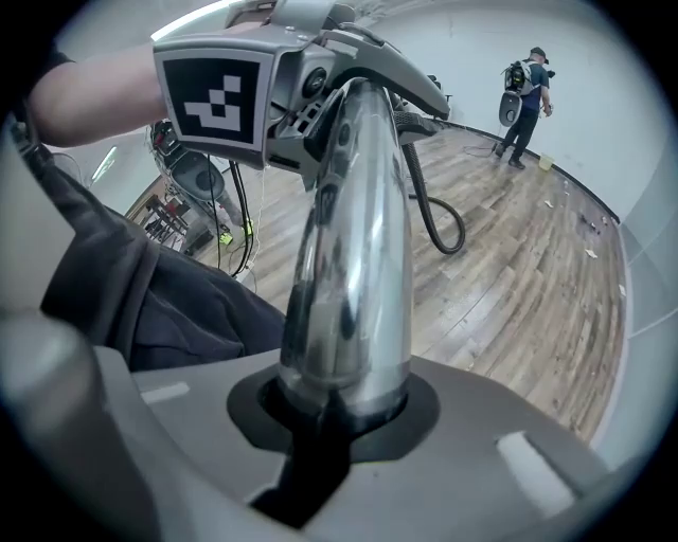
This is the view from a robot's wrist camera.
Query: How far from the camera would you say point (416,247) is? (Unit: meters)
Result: ~1.020 m
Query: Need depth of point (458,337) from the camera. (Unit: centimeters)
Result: ~66.3 cm
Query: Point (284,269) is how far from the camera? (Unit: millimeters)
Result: ~1158 mm
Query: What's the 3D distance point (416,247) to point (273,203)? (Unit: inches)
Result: ~65.2 in
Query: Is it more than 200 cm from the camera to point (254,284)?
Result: No
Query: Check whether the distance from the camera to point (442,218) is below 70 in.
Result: Yes
